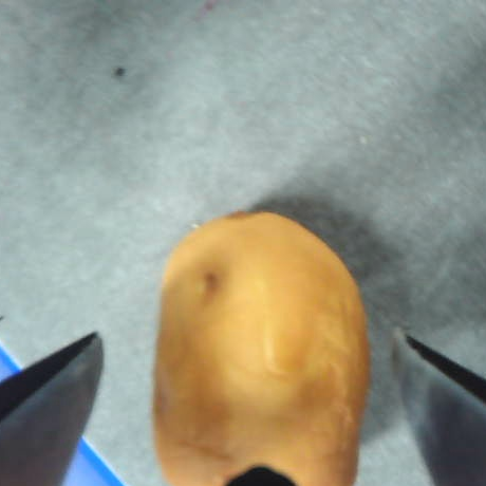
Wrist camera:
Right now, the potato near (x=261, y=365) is 3.4 centimeters from the gripper tips.
